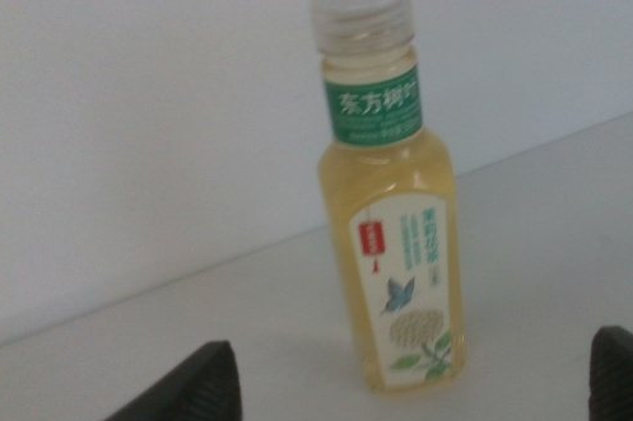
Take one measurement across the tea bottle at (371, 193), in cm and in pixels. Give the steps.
Physical size ≈ 5.9 cm
Endpoints: (324, 202), (454, 180)
Size in pixels = √((454 - 324)² + (202 - 180)²) = 132 px
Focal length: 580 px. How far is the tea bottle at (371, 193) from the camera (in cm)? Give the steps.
Distance = focal length · physical size / size in pixels = 580 · 5.9 / 132 = 25.9 cm
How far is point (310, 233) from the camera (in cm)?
46.9
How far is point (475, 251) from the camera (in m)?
0.424
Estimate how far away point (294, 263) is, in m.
0.438
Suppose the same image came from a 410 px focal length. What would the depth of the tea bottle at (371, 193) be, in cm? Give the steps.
Distance = focal length · physical size / size in pixels = 410 · 5.9 / 132 = 18.3 cm
